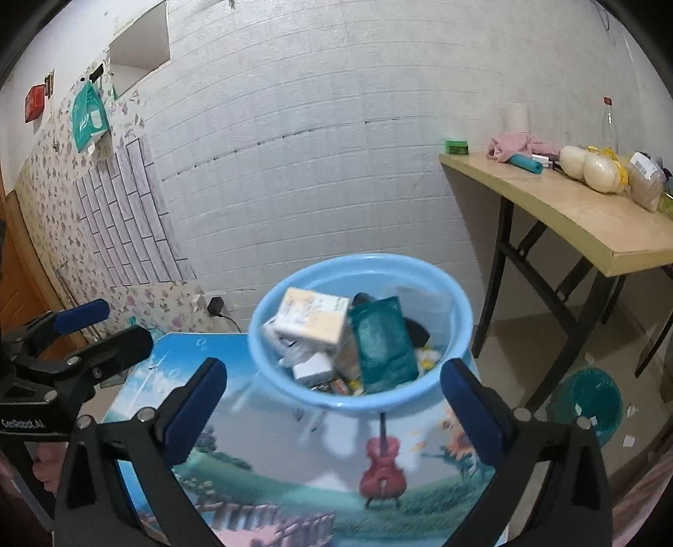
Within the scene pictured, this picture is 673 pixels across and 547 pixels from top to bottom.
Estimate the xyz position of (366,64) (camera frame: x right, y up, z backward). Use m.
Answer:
(0.084, 0.565, -0.485)

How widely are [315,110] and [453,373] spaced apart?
0.694 metres

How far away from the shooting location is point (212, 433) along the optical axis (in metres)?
0.264

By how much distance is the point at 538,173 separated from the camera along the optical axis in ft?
1.179

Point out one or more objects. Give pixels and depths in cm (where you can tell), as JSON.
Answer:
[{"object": "pink cloth", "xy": [519, 145], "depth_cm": 41.4}, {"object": "bowl", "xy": [294, 391], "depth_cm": 20.4}, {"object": "white brick wall", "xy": [316, 147], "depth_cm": 63.1}, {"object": "wooden side table", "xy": [589, 227]}]

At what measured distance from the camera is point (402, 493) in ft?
0.593

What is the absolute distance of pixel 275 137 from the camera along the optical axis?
619mm

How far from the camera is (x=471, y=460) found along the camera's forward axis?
189 millimetres

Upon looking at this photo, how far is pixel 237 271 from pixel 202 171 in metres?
0.372

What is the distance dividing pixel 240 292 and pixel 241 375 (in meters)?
0.623

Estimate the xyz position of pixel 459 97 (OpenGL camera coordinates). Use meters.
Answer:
(0.339, 0.503, -0.504)

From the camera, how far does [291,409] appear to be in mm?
290

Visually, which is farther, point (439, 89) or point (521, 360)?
point (521, 360)

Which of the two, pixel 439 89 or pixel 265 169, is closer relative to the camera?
pixel 439 89

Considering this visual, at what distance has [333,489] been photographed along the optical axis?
0.197 m

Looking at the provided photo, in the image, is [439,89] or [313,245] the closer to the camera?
[439,89]

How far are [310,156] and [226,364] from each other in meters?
0.561

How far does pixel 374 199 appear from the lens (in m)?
0.705
